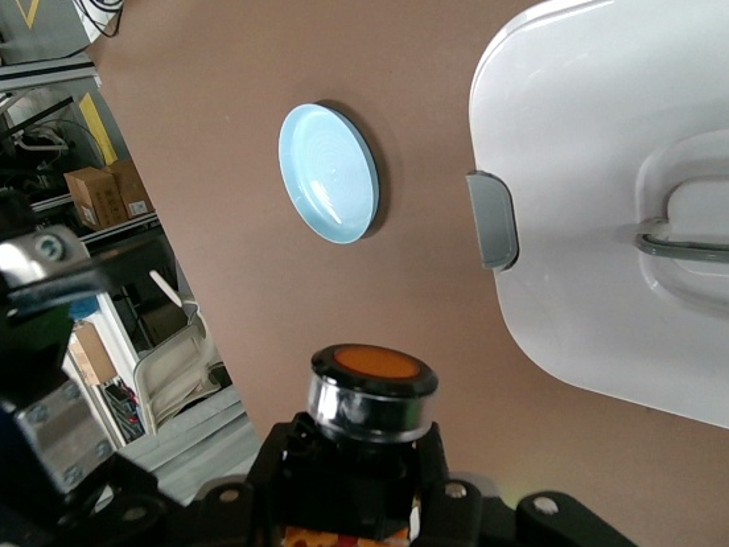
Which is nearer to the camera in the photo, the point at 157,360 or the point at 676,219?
the point at 676,219

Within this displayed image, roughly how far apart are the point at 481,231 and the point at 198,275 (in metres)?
0.94

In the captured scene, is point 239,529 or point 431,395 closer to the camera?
point 239,529

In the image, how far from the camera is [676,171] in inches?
9.36

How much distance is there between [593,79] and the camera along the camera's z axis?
0.25m

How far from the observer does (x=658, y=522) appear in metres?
0.52

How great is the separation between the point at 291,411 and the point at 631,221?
3.092ft

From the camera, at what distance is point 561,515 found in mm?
103

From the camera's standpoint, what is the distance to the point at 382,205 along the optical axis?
24.83 inches

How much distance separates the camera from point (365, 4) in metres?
0.53

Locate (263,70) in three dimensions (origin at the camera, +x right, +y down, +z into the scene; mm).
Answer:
(-137, -276, 695)

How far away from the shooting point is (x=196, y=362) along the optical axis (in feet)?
6.22

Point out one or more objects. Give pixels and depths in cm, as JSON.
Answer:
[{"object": "grey side clasp", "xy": [494, 221], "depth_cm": 32.4}]

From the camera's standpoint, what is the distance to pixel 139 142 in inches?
43.43

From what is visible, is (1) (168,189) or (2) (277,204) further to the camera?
(1) (168,189)

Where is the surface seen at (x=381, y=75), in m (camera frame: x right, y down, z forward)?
(0.018, -0.214, 0.549)

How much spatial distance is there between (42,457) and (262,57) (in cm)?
58.4

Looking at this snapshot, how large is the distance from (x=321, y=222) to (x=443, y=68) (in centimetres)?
29.4
